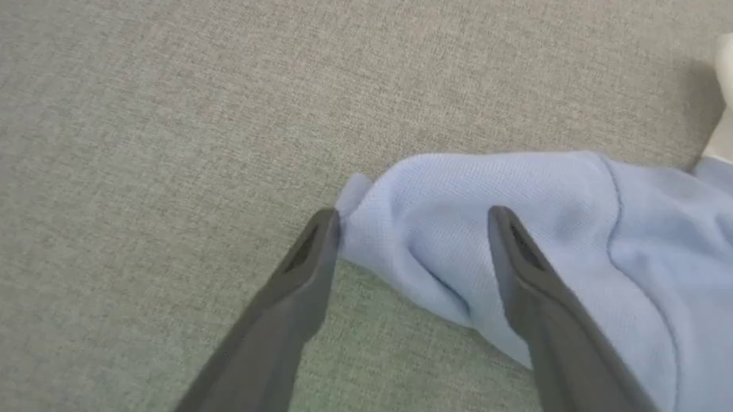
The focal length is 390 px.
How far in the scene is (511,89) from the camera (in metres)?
0.161

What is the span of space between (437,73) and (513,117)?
3.7 centimetres

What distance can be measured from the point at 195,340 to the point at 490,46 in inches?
6.46

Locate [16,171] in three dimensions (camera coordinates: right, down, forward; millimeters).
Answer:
(-132, -13, 152)

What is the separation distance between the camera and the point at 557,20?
174 mm

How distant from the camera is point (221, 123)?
15.6 cm

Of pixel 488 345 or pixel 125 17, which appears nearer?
pixel 488 345

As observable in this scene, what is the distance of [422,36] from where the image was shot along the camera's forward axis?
16.9 centimetres

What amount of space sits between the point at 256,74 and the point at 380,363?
0.402 feet

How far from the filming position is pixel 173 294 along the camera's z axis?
0.137 meters

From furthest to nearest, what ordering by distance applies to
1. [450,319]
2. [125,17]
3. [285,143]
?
[125,17]
[285,143]
[450,319]

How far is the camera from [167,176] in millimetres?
149

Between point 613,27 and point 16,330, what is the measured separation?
272mm

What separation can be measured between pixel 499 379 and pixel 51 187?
0.575 feet

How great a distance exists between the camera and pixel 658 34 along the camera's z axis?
0.579 feet

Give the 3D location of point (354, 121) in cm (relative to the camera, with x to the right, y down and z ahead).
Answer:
(-0.5, -3.4, 15.6)

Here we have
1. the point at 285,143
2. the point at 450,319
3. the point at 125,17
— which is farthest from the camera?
the point at 125,17

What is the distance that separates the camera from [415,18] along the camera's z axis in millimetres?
172

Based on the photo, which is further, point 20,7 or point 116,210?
point 20,7

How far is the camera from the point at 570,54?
0.552ft

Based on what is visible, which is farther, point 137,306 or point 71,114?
point 71,114

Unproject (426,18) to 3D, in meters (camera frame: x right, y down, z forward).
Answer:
(0.027, -0.085, 0.172)

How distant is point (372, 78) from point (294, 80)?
3.2cm
